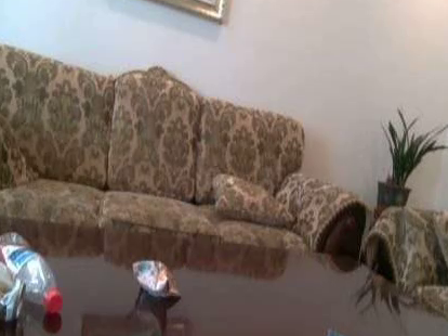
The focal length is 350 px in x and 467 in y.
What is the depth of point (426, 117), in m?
2.773
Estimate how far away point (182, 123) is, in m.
2.069
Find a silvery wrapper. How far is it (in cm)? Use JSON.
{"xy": [161, 285], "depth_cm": 72.5}
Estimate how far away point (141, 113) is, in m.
2.005
